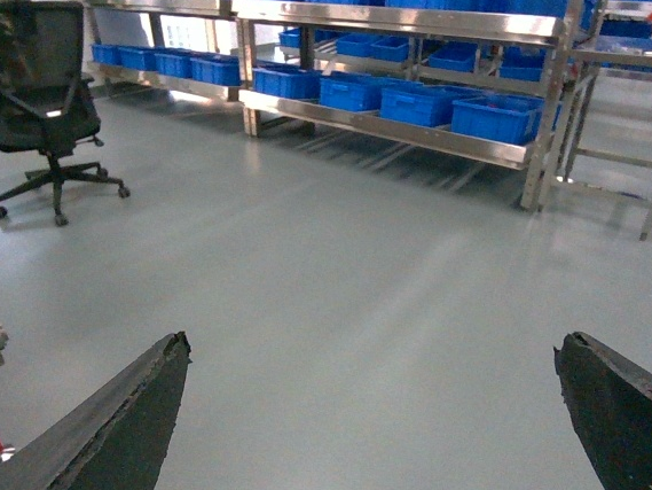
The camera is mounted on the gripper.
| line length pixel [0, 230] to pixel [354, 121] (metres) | 1.85 |
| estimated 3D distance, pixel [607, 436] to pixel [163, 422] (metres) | 0.08 |
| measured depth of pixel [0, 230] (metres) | 2.15 |
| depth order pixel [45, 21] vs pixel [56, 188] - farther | pixel [56, 188] |
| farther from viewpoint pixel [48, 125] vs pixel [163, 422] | pixel [48, 125] |
